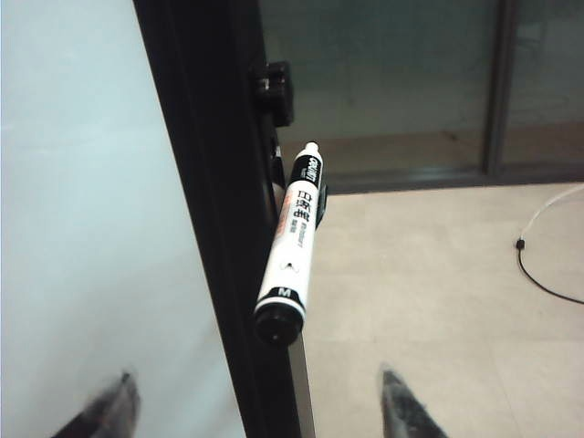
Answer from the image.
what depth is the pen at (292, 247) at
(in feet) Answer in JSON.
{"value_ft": 0.5}
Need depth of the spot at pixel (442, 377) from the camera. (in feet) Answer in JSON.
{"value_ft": 3.3}
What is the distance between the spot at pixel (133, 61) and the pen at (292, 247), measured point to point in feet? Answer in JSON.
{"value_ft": 0.3}
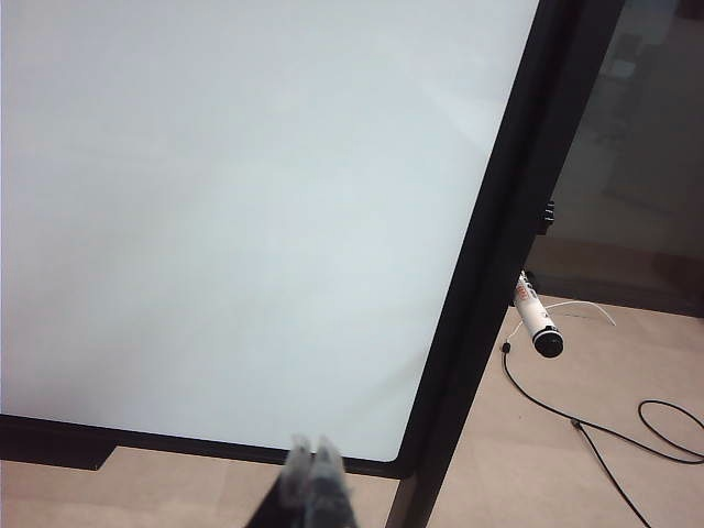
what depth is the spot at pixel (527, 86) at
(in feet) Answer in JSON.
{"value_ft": 0.9}
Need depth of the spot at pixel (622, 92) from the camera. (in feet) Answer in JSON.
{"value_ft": 6.0}
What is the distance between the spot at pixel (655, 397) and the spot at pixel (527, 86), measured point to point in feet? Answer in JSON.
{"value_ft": 6.0}
